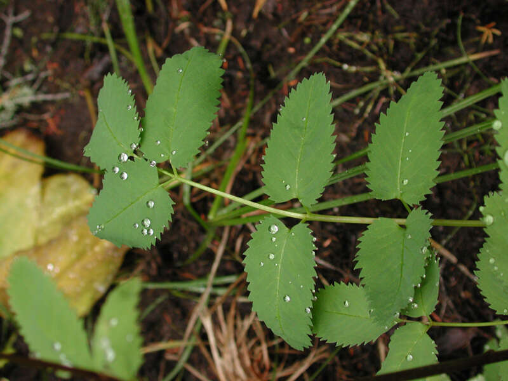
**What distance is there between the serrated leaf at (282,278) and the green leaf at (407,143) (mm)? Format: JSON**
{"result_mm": 56}

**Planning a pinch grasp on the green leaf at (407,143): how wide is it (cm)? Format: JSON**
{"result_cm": 2.1}

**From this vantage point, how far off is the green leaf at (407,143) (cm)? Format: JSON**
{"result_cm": 17.4}

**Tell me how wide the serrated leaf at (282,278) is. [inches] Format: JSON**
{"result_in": 0.8}

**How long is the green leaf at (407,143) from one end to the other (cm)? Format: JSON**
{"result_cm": 4.0}

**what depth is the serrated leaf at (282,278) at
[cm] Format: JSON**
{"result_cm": 17.5}

